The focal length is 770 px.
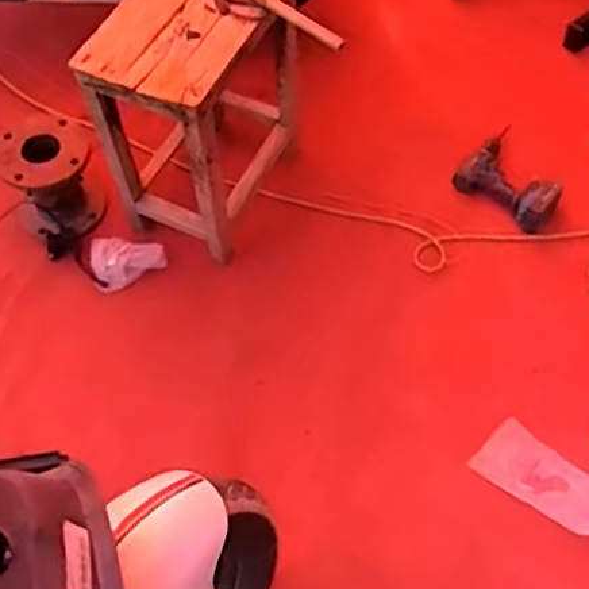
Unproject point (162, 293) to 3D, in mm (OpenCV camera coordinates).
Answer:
(-279, -2, 1628)

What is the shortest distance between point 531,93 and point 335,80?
0.506 metres

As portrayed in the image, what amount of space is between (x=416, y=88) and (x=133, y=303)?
2.873 feet

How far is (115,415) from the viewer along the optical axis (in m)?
1.456

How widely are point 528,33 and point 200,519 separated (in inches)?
63.73

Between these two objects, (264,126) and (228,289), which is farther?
(264,126)

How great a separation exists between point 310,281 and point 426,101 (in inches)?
22.06

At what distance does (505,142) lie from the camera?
183.4 cm

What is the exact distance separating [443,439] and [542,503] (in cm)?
20.8

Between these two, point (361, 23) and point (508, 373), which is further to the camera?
point (361, 23)

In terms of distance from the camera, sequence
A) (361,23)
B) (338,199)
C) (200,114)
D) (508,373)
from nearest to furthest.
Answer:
1. (200,114)
2. (508,373)
3. (338,199)
4. (361,23)

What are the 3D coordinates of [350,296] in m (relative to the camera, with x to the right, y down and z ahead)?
(0.121, 0.004, 1.676)

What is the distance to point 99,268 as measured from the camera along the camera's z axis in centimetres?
160.8

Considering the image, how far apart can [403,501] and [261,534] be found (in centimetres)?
34.4

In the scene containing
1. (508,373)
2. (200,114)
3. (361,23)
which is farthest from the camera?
(361,23)

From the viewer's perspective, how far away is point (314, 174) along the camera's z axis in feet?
5.627

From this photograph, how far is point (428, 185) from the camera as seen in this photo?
175.4 cm

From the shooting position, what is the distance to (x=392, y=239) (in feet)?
5.596

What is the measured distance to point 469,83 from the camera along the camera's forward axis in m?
1.934

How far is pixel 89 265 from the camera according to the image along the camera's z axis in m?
1.610

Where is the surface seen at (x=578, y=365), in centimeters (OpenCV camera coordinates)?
(56.4, 14.0, 154.0)

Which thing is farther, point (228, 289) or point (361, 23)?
point (361, 23)

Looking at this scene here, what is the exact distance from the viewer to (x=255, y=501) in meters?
1.121
